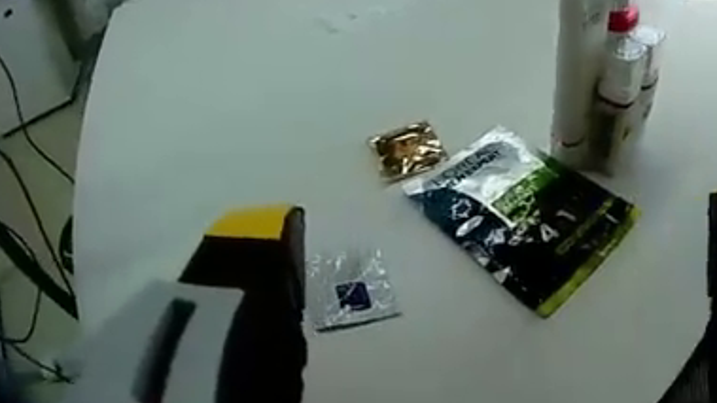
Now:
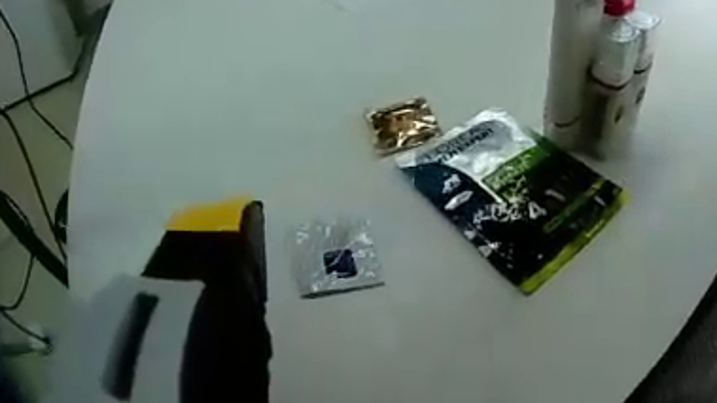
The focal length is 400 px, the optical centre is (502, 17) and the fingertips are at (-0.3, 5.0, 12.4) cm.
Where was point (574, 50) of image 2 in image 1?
[580, 69]
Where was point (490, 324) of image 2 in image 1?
[508, 349]
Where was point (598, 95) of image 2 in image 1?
[606, 114]
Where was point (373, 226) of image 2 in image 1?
[384, 255]
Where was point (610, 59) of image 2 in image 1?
[616, 77]
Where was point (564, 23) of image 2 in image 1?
[570, 43]
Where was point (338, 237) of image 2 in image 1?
[350, 269]
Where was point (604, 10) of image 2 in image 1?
[608, 27]
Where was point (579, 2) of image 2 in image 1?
[585, 22]
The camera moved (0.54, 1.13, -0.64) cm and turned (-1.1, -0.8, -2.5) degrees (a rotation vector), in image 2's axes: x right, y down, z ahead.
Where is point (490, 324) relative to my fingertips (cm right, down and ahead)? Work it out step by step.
In image 1: (508, 349)
Lens distortion: too large to triangulate
Estimated depth ~ 19.3 cm
Right of the camera ~ -0.7 cm
Down from the camera ~ 19.0 cm
From the fingertips = (right, down, depth) - fingertips = (-0.7, 19.0, 19.3) - (-0.3, 5.0, 12.4) = (-0.4, 14.0, 6.9) cm
Would closing now pinch that exact spot? no
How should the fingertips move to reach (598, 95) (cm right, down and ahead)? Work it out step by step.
In image 1: (606, 114)
Lens distortion: too large to triangulate
Estimated depth ~ 29.6 cm
Right of the camera ~ 7.4 cm
Down from the camera ~ 6.0 cm
From the fingertips = (right, down, depth) - fingertips = (7.4, 6.0, 29.6) - (-0.3, 5.0, 12.4) = (7.7, 1.0, 17.2) cm
Would closing now pinch that exact spot? no
